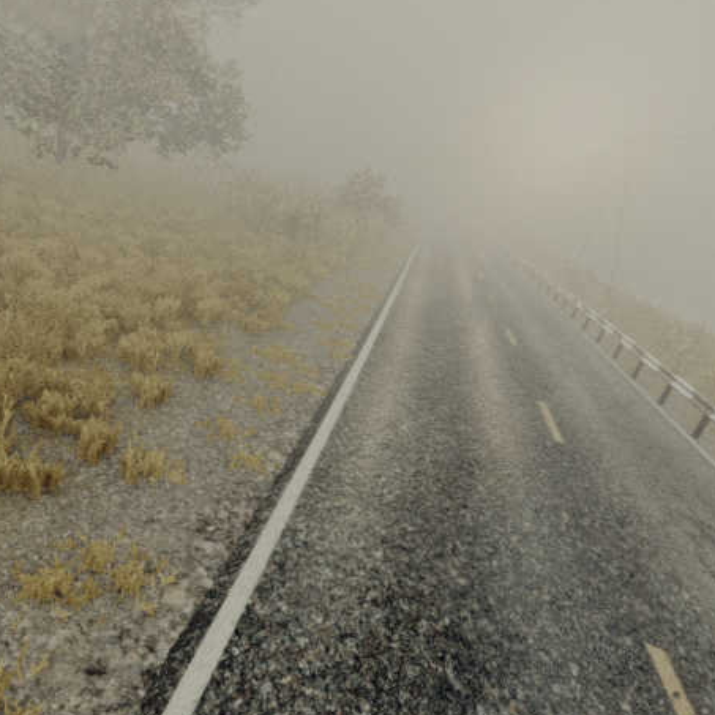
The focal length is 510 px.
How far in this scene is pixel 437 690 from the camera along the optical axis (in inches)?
151

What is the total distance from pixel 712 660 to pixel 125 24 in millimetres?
18292

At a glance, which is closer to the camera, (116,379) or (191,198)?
(116,379)

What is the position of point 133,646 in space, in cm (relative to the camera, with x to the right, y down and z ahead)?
(-159, 202, 355)

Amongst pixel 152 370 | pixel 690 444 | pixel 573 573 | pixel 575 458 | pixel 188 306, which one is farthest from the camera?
pixel 690 444

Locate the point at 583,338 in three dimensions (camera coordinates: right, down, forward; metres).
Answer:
(8.13, -0.76, 19.05)

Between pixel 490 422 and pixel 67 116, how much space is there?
47.3 feet

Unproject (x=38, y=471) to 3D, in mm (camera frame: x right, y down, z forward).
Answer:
(-2904, 1024, 4435)

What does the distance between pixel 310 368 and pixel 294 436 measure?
8.08 feet

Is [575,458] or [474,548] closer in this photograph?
[474,548]

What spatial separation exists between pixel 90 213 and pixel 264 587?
44.9 ft

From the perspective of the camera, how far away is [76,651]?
11.2 feet

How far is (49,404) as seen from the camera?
5265 mm

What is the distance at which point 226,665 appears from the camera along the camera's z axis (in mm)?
3513

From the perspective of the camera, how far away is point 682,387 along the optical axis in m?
13.1

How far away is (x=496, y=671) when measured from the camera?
414 cm

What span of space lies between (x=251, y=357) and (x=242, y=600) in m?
5.14

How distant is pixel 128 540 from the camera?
436 centimetres

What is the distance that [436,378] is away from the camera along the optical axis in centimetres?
998

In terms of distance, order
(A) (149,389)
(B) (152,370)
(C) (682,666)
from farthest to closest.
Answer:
1. (B) (152,370)
2. (A) (149,389)
3. (C) (682,666)
